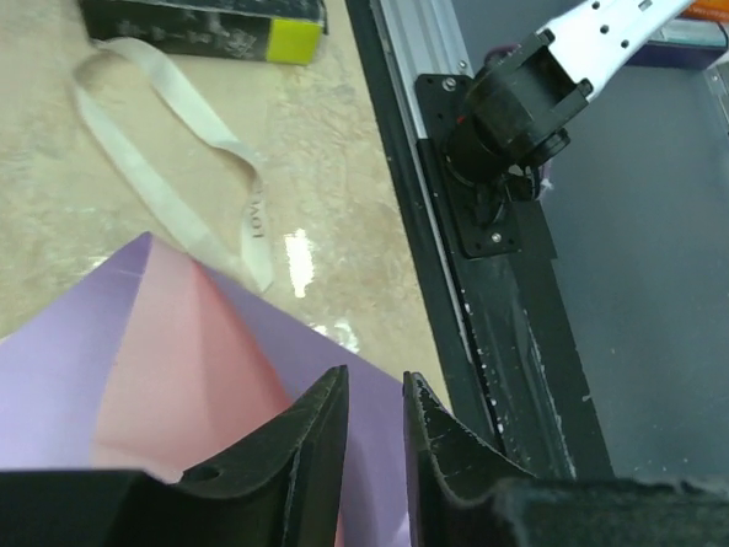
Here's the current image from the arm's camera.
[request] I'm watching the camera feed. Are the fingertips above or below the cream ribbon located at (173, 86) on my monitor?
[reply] In the image, the fingertips are below the cream ribbon located at (173, 86).
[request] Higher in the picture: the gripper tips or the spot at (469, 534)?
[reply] In the picture, the gripper tips appear higher than the spot at (469, 534).
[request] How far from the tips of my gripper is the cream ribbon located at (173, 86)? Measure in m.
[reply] The cream ribbon located at (173, 86) is 0.358 m away.
